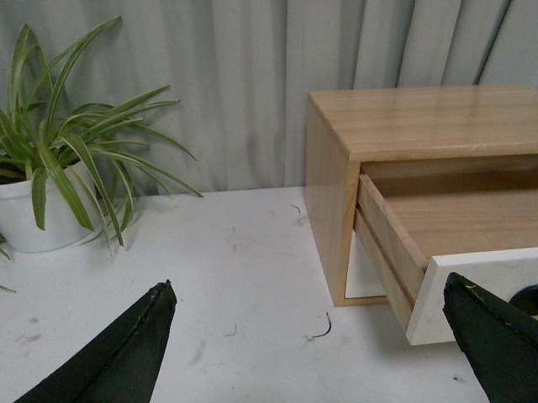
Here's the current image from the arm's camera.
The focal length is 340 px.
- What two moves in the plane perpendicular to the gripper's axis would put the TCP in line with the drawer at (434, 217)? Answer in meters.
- 0.176 m to the right / 0.129 m down
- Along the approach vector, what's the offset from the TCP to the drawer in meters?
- 0.238 m
